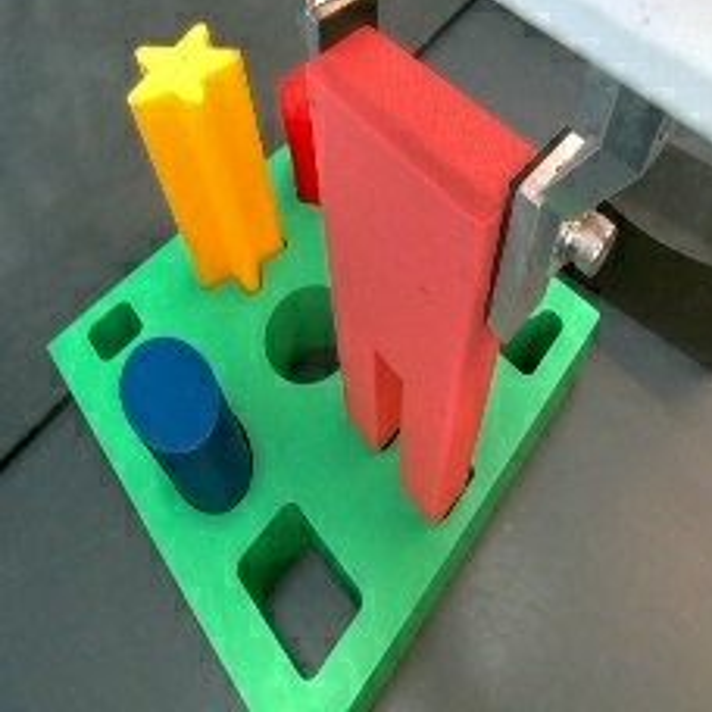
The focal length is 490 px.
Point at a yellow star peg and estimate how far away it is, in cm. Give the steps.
Pixel: (207, 160)
Opposite edges: (160, 180), (261, 147)
Size in pixels = √((261 − 160)² + (180 − 147)²) = 106 px
Physical size ≈ 5.2 cm
Depth = focal length × physical size ÷ size in pixels = 490 × 5.2 ÷ 106 = 24.0 cm
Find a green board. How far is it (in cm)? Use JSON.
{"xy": [363, 647], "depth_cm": 20.6}
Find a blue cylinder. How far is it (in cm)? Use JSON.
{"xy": [185, 423], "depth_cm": 20.1}
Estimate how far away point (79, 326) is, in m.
0.29
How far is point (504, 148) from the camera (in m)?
0.12
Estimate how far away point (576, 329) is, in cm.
27.6
